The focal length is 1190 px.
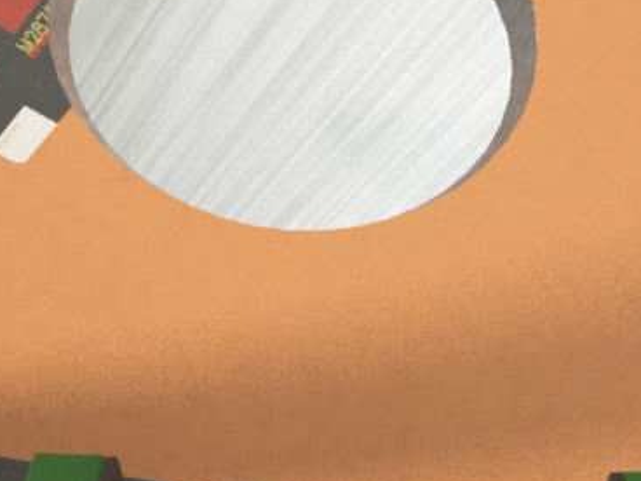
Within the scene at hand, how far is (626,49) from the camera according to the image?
306 millimetres

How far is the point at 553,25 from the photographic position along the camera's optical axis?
11.88 inches

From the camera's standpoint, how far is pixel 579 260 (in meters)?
0.366

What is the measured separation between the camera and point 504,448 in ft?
1.464

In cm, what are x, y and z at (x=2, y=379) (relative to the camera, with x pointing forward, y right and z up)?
(43.3, -11.5, -5.0)

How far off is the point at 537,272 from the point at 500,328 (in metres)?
0.030

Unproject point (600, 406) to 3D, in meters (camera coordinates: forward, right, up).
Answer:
(0.423, 0.100, -0.060)

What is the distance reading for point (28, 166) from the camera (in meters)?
0.352

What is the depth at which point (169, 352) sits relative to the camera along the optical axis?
0.415 metres

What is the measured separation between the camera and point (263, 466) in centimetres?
46.6

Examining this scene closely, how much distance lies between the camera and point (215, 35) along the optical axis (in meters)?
0.173

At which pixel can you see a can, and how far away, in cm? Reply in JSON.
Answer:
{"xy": [298, 18], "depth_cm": 17.0}
